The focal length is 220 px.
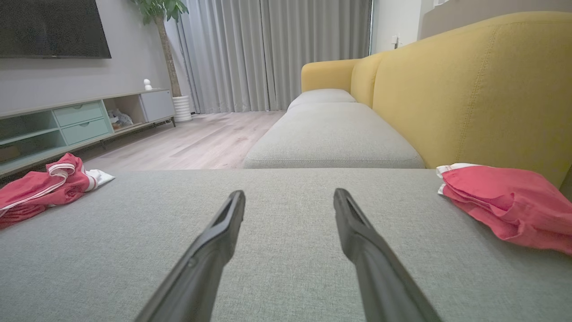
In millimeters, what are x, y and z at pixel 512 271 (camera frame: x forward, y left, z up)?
(209, -227, -93)

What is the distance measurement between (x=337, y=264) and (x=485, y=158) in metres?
0.542

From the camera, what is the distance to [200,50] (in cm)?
354.7

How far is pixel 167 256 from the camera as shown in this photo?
25.8cm

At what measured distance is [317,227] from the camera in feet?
0.925

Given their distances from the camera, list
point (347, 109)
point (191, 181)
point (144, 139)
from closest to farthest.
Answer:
1. point (191, 181)
2. point (347, 109)
3. point (144, 139)

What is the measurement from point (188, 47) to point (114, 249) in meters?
4.197

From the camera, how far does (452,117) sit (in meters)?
0.549

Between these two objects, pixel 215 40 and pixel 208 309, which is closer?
pixel 208 309

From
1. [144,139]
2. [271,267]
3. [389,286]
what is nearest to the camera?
[389,286]

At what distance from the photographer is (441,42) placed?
25.74 inches

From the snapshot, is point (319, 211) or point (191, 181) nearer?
point (319, 211)

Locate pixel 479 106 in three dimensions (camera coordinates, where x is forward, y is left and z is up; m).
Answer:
(0.491, -0.444, 0.166)

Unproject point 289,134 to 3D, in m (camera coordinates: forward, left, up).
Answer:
(0.802, -0.011, 0.162)

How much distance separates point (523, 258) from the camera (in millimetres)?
221

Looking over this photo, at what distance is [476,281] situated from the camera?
0.203m

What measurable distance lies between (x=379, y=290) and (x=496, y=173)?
351 mm

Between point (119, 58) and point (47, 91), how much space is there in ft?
3.046

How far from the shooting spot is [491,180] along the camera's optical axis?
0.278m

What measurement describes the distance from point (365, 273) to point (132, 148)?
265.2 centimetres

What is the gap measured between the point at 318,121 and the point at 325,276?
30.70 inches

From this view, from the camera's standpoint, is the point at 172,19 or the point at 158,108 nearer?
the point at 158,108

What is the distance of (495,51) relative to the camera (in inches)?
17.66
